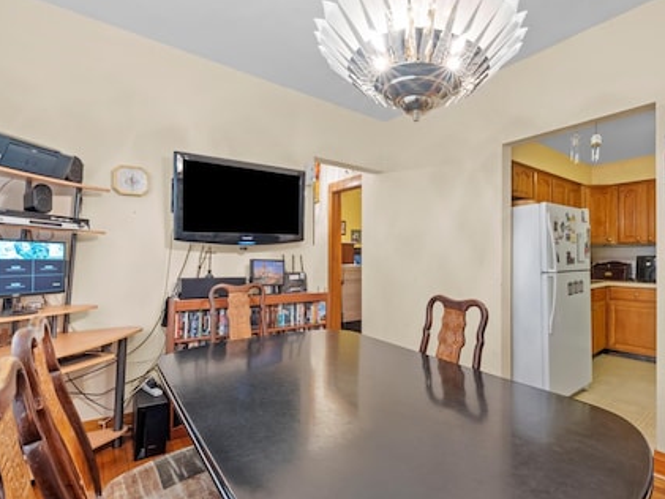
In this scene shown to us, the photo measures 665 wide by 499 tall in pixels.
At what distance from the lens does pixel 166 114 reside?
3.04 m

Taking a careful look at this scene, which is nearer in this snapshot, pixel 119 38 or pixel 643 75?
pixel 643 75

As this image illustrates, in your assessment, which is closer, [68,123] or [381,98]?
[381,98]

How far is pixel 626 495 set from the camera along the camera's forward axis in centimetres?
70

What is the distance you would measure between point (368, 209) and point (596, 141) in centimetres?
227

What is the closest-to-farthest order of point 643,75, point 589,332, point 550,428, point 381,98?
point 550,428
point 381,98
point 643,75
point 589,332

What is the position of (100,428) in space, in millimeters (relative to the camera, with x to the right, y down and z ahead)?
(-1472, 1171, 2732)

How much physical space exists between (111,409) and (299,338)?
1.54 m

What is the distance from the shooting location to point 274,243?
135 inches

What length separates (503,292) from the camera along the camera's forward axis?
285cm

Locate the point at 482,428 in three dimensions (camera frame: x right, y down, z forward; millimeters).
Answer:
(422, 500, 1006)

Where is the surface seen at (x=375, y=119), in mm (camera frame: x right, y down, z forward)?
(479, -1362, 4025)

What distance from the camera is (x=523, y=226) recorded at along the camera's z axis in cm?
297

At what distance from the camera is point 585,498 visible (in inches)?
27.4

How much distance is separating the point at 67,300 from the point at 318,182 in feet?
9.19

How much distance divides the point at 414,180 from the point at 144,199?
225 centimetres

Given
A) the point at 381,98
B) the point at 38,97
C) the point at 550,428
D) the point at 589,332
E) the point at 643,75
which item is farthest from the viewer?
the point at 589,332

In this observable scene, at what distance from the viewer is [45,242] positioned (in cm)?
245

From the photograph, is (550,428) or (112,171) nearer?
(550,428)

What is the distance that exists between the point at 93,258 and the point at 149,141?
0.89m

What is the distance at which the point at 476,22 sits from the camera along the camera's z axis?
4.16ft

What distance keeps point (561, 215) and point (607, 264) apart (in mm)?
2386

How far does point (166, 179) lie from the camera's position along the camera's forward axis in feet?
9.99
